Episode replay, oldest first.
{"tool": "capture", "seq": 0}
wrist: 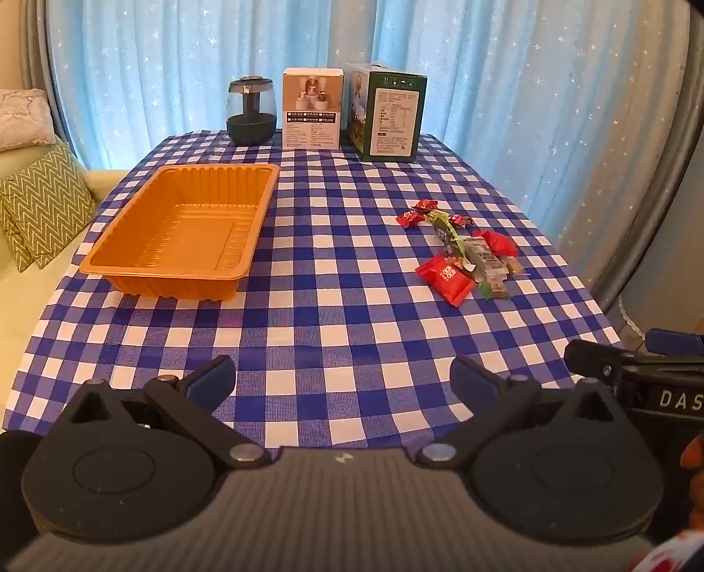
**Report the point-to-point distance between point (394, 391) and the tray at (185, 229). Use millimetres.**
About 379 millimetres

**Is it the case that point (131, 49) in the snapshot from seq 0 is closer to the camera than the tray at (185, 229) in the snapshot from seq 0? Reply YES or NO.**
NO

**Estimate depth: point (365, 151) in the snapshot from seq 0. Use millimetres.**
About 661 millimetres

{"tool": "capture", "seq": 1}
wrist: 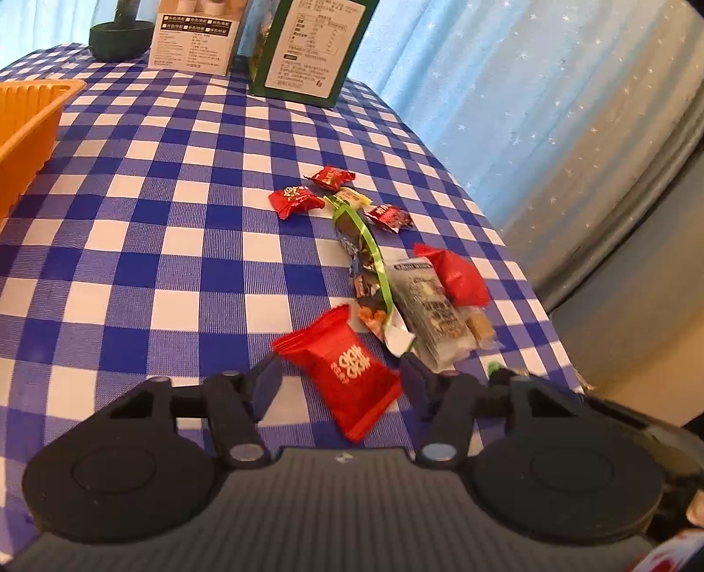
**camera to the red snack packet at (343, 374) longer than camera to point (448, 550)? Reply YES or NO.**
YES

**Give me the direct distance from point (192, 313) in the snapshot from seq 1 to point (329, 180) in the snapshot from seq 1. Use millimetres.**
About 172 millimetres

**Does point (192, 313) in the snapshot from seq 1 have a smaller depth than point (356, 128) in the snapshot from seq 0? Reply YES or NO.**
YES

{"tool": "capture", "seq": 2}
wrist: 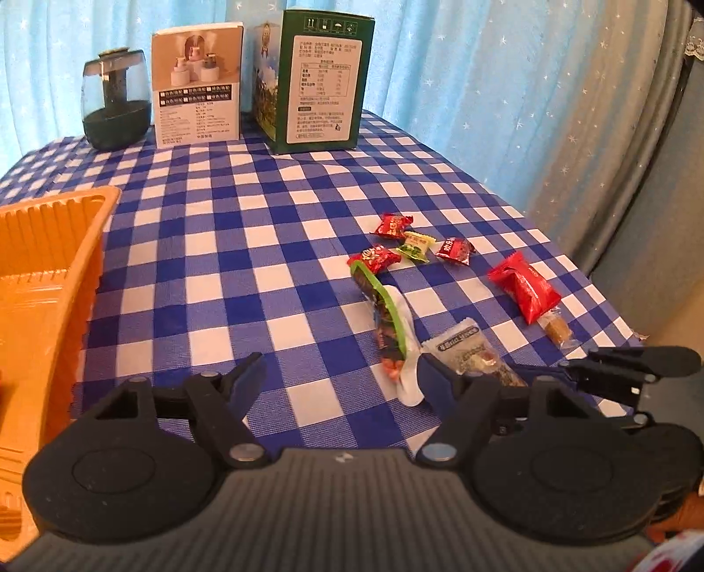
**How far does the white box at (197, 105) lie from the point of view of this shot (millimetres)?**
About 395 millimetres

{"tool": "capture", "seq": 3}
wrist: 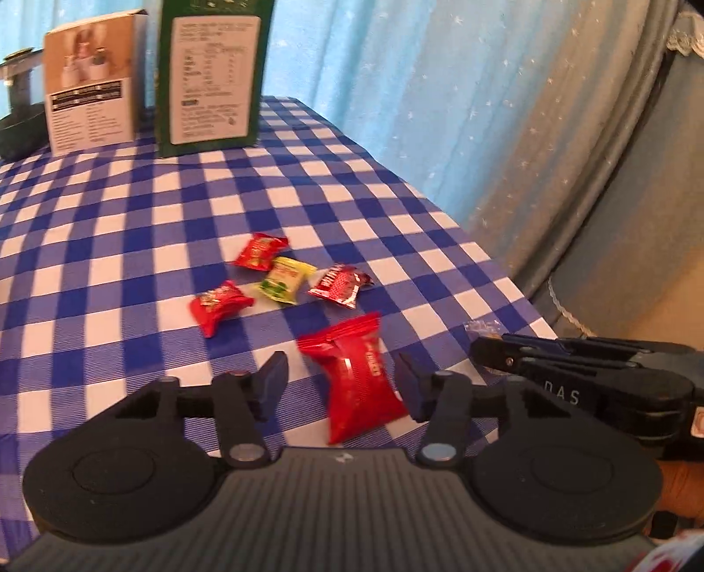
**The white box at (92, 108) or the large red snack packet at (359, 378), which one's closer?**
The large red snack packet

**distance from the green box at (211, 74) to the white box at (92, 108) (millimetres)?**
About 181 millimetres

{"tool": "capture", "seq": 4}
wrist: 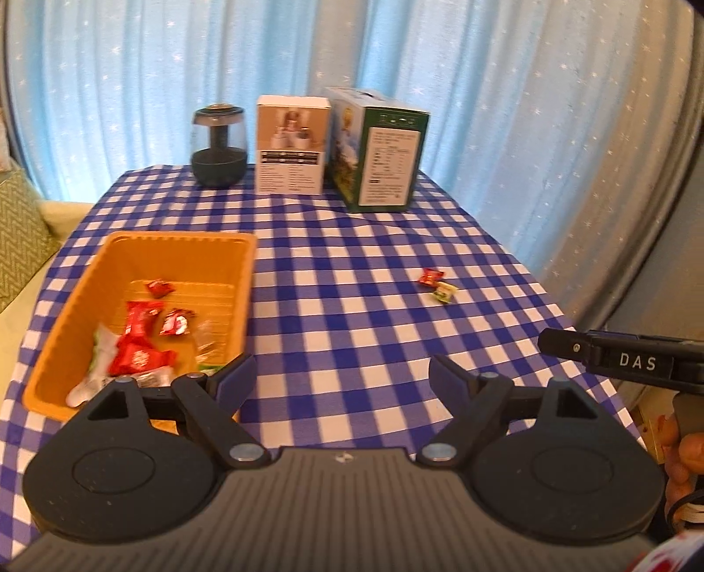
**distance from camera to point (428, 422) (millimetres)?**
About 302 millimetres

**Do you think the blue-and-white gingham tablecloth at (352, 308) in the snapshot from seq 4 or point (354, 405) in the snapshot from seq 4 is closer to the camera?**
Point (354, 405) in the snapshot from seq 4

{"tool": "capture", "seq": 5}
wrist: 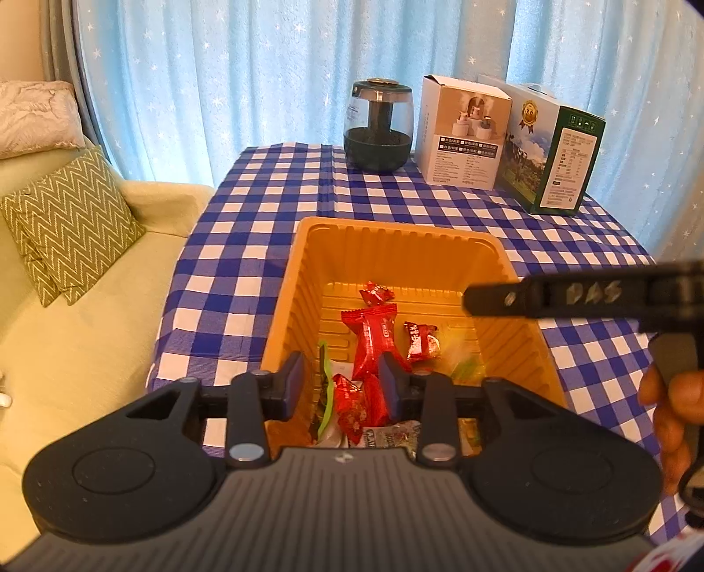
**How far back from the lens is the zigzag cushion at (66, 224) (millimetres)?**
About 688 millimetres

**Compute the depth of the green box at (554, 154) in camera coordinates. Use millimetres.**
About 421 millimetres

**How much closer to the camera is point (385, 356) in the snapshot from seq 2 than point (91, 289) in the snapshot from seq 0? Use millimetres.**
137 millimetres

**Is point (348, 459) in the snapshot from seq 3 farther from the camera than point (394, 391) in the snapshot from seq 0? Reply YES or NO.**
NO

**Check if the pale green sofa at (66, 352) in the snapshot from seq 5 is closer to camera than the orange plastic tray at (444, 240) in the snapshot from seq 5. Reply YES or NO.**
NO

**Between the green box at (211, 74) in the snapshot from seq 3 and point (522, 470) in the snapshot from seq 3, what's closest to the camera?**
Point (522, 470) in the snapshot from seq 3

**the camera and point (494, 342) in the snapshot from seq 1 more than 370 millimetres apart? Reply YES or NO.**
NO

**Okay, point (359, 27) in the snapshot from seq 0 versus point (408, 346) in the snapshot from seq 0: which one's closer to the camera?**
Point (408, 346) in the snapshot from seq 0

